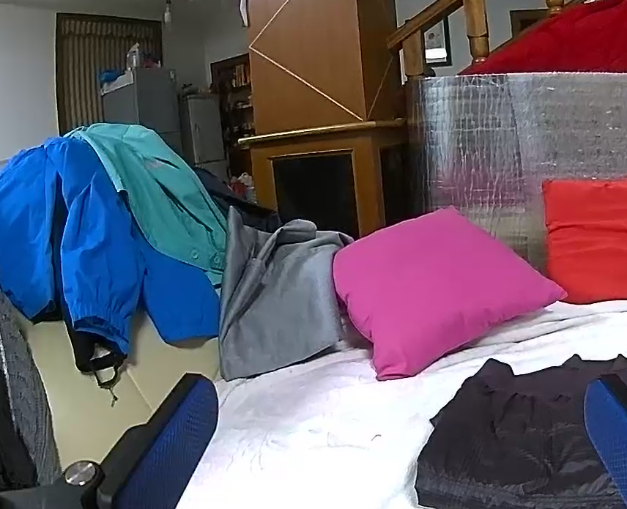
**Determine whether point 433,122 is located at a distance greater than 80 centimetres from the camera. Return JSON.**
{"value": true}

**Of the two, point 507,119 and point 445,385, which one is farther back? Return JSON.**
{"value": "point 507,119"}

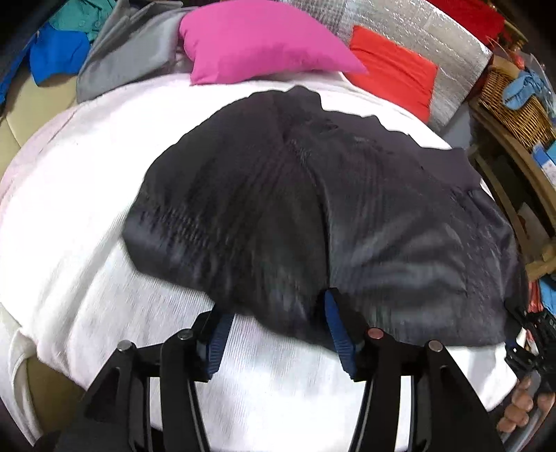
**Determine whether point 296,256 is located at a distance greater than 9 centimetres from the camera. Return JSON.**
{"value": true}

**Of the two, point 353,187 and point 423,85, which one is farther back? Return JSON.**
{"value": "point 423,85"}

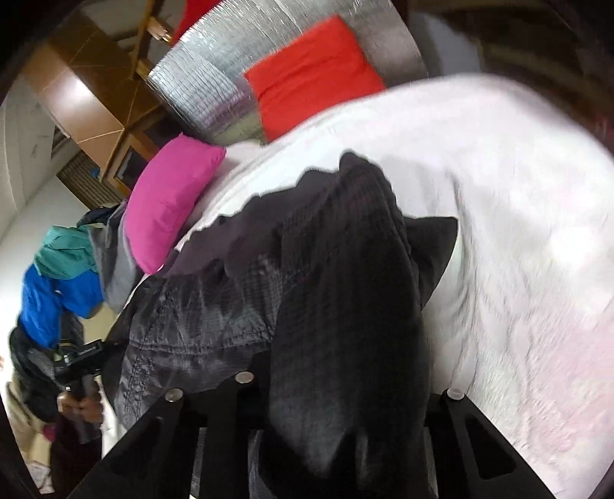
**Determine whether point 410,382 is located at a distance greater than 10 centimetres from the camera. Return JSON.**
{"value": false}

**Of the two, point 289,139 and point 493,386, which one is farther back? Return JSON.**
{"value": "point 289,139"}

